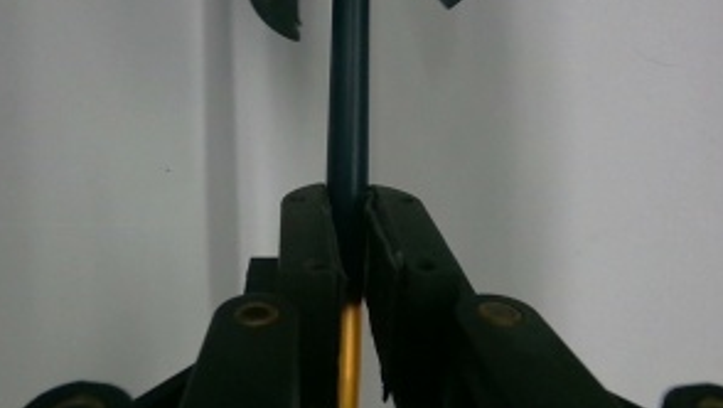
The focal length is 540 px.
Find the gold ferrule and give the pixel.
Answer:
[345,377]

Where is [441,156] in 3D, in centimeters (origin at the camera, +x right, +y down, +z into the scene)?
(2.3, -1.4, 16.0)

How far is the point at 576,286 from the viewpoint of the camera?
0.173 m

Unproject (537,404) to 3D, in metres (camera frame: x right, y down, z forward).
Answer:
(0.017, 0.019, 0.054)

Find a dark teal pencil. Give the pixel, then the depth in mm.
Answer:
(347, 77), 88 mm

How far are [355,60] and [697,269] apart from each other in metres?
0.152

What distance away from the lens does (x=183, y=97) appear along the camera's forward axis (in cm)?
14.0

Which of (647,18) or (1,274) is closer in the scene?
(1,274)

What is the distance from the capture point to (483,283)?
164mm

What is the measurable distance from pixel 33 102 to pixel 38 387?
0.074m

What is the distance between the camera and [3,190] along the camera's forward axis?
127 mm

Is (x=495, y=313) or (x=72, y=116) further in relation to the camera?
(x=72, y=116)

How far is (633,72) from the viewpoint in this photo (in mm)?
177

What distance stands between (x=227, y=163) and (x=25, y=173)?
0.052m

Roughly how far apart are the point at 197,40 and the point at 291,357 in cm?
11.0

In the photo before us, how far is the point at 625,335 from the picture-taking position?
178 millimetres

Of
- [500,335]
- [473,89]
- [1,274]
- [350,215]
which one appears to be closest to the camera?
[500,335]

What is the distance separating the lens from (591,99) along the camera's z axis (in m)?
0.173

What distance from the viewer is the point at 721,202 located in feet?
0.613
